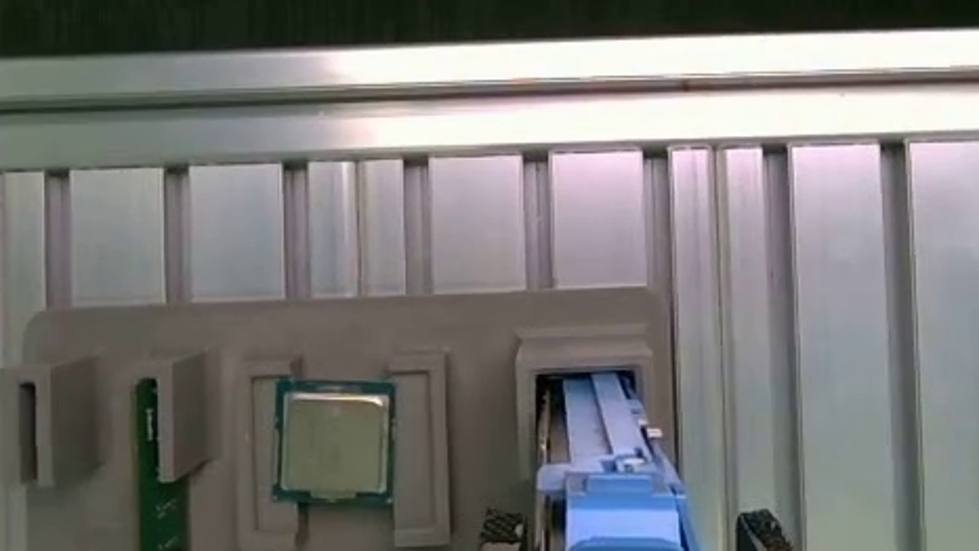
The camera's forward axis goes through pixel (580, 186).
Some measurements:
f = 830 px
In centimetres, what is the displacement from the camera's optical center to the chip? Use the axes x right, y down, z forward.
(-7.4, 7.6, 25.1)
